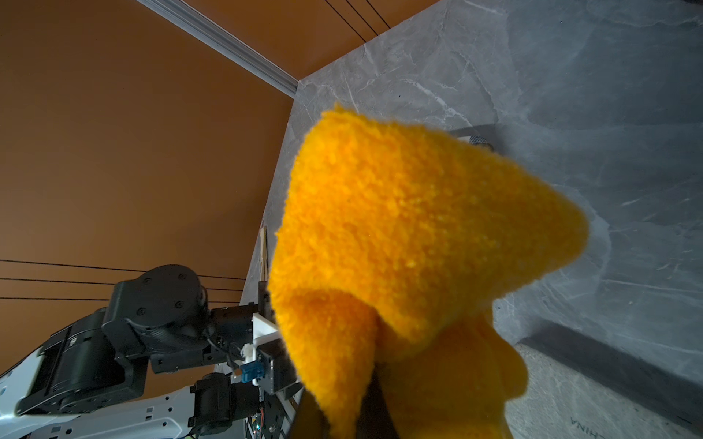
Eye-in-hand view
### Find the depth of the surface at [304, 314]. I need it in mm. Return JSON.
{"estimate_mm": 65}

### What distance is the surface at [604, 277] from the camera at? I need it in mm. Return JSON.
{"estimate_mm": 209}

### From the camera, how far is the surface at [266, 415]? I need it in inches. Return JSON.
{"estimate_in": 19.8}

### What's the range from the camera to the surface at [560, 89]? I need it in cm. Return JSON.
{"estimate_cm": 26.3}

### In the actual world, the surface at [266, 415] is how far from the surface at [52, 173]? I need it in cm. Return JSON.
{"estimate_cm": 66.8}

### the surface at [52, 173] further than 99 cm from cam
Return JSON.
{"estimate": false}

